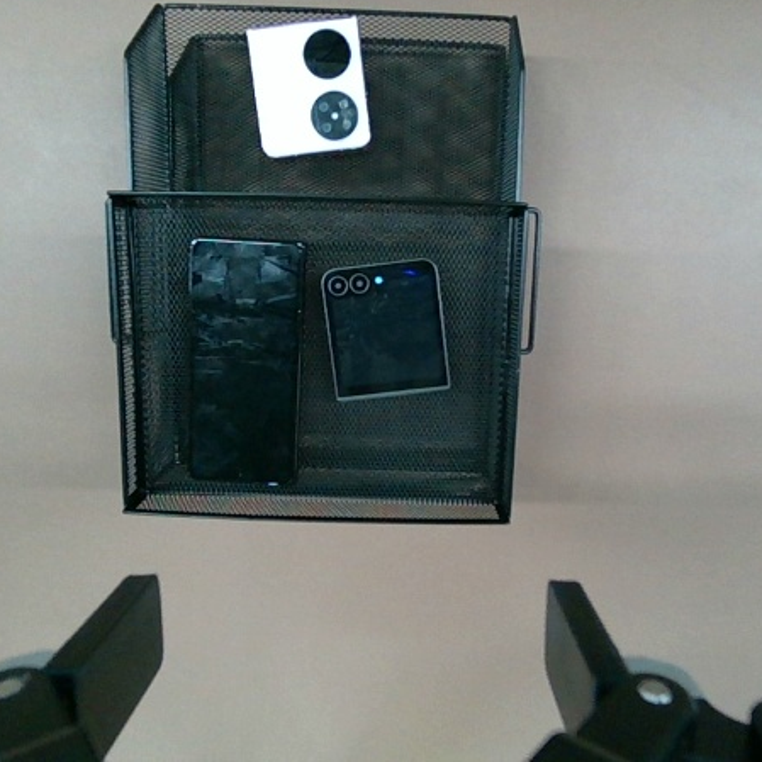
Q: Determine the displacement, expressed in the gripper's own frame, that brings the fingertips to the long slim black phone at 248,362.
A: left: 8.3 centimeters, up: 2.8 centimeters, forward: 25.2 centimeters
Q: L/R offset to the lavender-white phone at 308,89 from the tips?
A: left: 5.0 centimeters
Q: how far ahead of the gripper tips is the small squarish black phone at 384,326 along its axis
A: around 24.8 centimeters
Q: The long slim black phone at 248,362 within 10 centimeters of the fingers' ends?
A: no
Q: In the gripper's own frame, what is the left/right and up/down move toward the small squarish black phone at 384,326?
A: right: 0.2 centimeters, up: 5.0 centimeters
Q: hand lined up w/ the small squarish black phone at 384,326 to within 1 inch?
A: no
